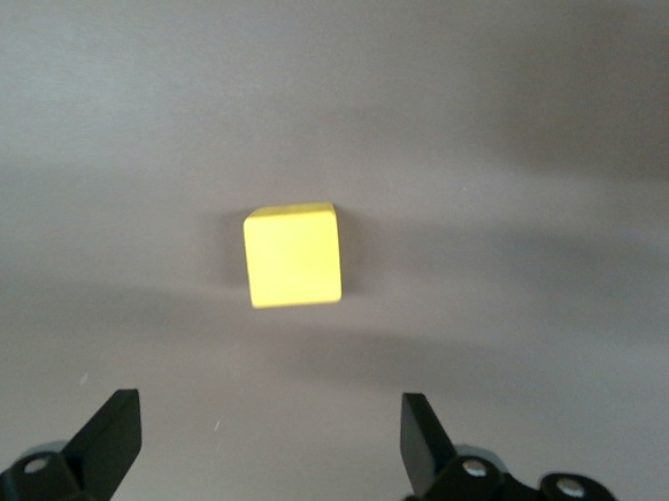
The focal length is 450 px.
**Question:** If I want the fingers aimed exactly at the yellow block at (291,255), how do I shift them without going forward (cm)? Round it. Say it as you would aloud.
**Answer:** Zero centimetres right, four centimetres up

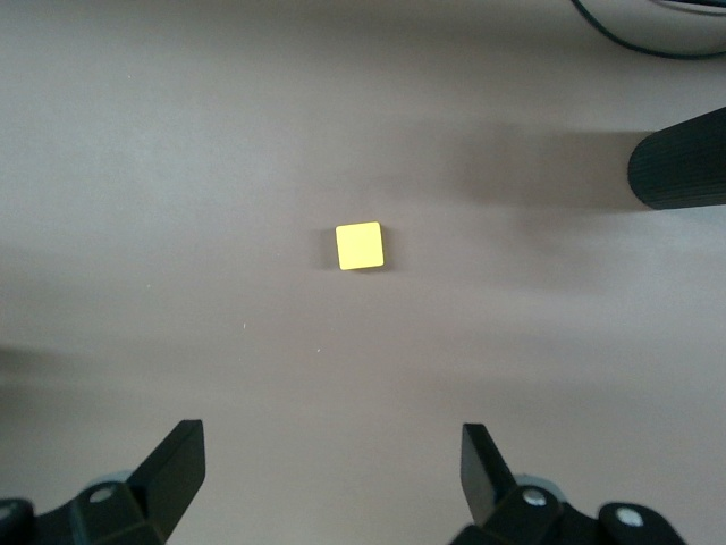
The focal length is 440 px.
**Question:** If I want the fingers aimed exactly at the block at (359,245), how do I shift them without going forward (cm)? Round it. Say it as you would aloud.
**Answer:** One centimetre right, five centimetres up

